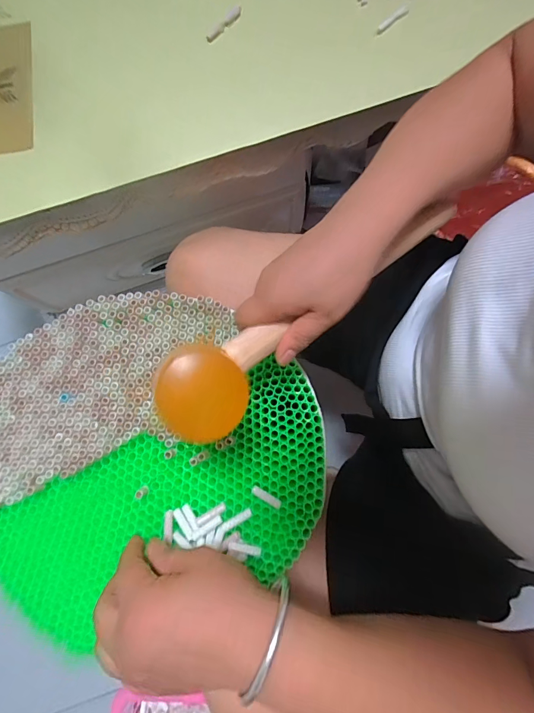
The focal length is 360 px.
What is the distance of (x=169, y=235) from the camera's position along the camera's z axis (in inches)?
24.50

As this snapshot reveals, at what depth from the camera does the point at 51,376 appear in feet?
1.157

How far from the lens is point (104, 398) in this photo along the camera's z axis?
34.7 cm

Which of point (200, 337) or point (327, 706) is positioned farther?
point (200, 337)

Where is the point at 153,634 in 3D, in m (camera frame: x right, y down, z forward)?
(-0.065, 0.157, 0.222)

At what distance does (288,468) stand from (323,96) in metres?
0.579

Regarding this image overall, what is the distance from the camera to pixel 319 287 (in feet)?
0.841

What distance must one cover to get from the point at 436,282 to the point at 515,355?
182 millimetres

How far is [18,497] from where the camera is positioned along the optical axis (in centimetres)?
34.1

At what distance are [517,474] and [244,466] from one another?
0.212m

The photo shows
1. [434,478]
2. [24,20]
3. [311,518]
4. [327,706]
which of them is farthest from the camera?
[24,20]

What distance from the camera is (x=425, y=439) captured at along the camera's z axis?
0.369 m

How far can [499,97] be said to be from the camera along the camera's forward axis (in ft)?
0.884

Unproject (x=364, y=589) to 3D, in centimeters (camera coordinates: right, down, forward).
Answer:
(10.7, 25.0, 41.7)

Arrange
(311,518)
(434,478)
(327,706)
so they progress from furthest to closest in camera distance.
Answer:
(434,478) → (311,518) → (327,706)

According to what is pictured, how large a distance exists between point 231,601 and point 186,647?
0.108 feet

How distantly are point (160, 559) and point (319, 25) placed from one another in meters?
0.670

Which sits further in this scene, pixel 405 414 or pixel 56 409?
pixel 405 414

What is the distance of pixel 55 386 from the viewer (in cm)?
35.1

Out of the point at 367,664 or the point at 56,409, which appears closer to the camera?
the point at 367,664

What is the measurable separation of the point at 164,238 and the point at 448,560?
61.5 cm

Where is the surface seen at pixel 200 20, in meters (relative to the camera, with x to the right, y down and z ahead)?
(-0.097, -0.499, 0.494)

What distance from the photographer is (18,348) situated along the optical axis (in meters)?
0.356
